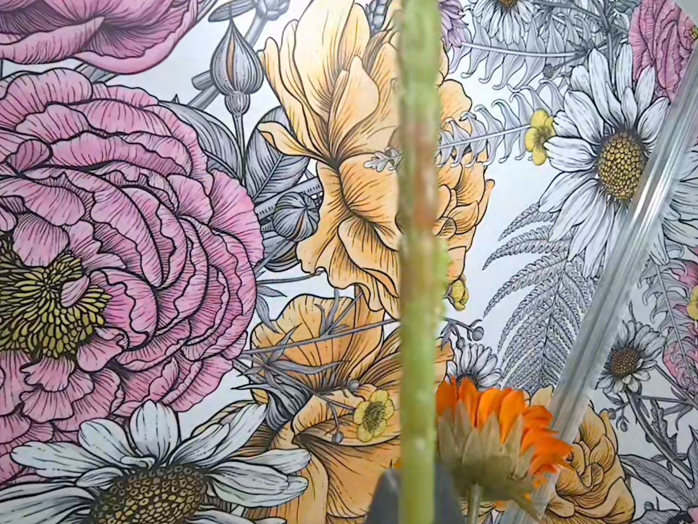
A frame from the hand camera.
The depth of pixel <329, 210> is 54.4 cm.
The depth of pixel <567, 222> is 69.7 cm.
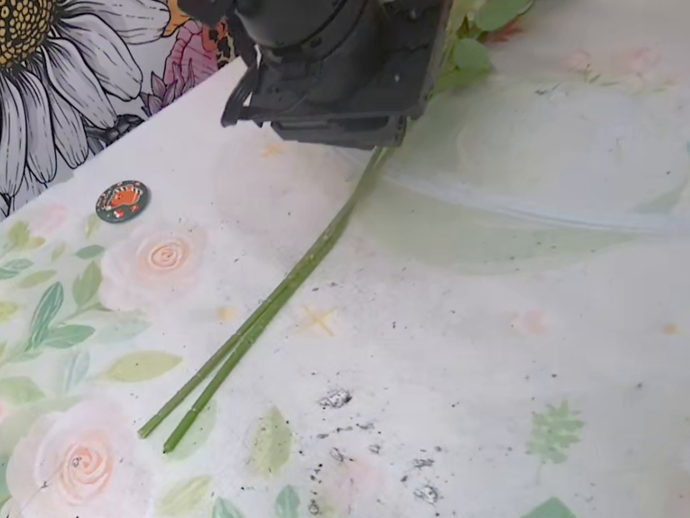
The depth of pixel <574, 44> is 55.7 cm.
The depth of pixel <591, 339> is 36.2 cm.
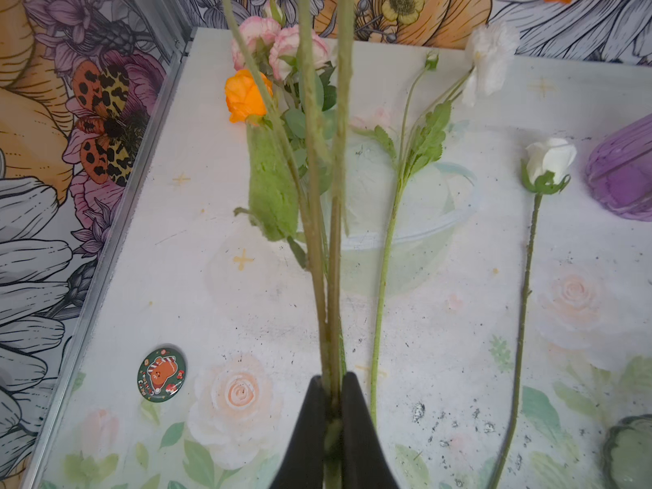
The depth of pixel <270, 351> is 30.5 cm.
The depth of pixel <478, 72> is 37.0 cm.
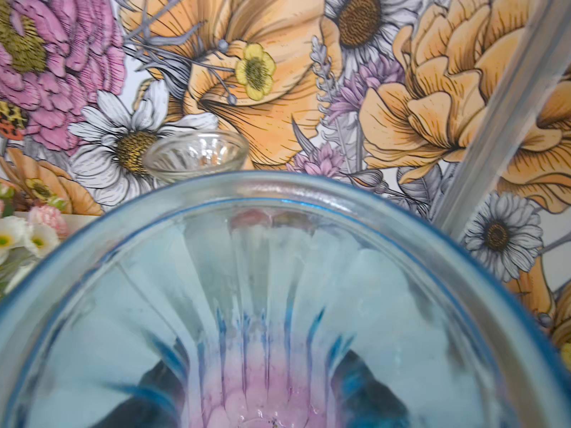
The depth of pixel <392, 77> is 36.2 cm.
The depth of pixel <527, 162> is 35.4 cm.
